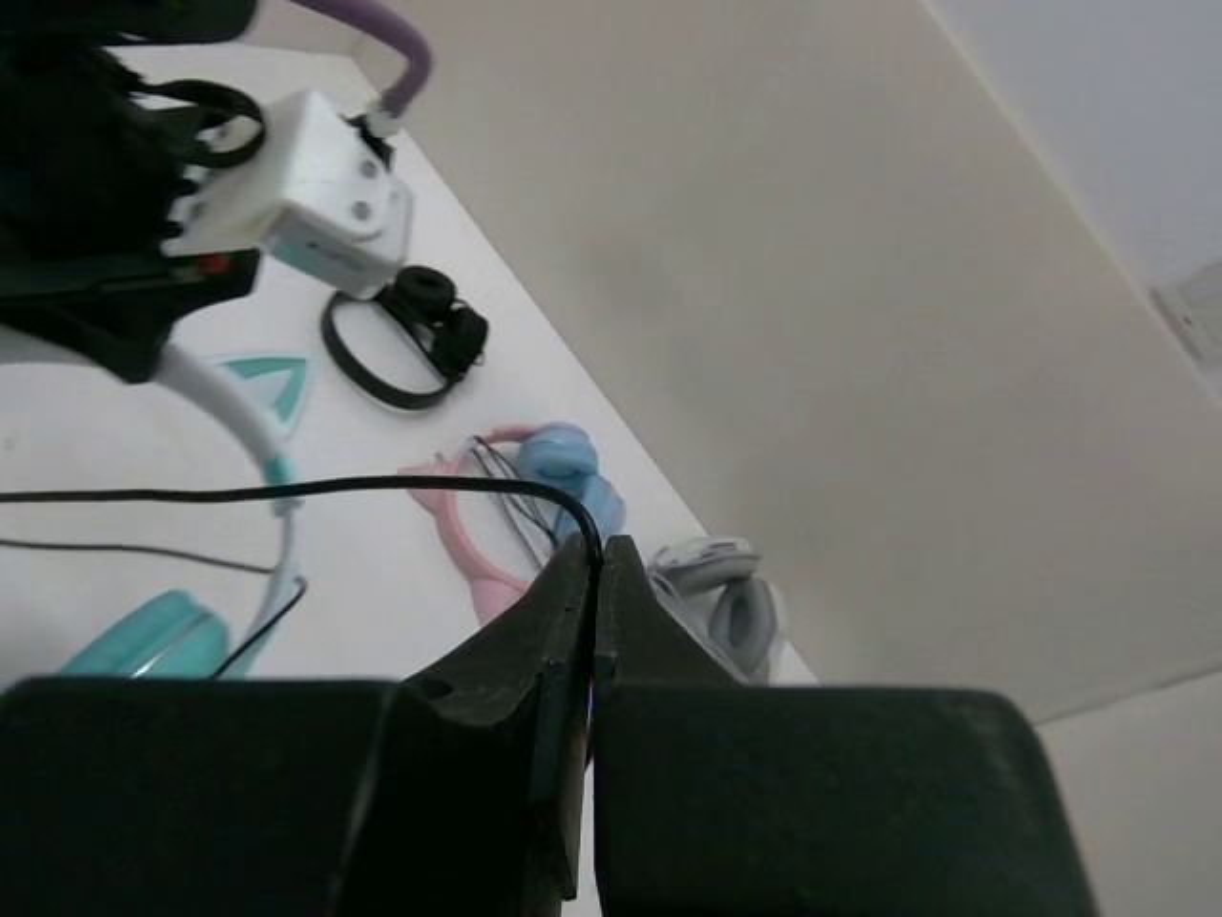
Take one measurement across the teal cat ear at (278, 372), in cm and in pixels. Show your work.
Real size ≈ 2.9 cm
Edge pixels: (253, 398), (295, 356)
Size in the image = √((295 - 253)² + (398 - 356)²) = 59 px
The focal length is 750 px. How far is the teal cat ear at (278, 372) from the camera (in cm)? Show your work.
Distance = focal length · real size / size in the image = 750 · 2.9 / 59 = 36.9 cm
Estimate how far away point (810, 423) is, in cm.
87.7
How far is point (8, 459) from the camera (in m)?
0.489
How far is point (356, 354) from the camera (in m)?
0.737
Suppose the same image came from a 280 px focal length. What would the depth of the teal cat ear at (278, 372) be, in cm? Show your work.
Distance = focal length · real size / size in the image = 280 · 2.9 / 59 = 13.8 cm
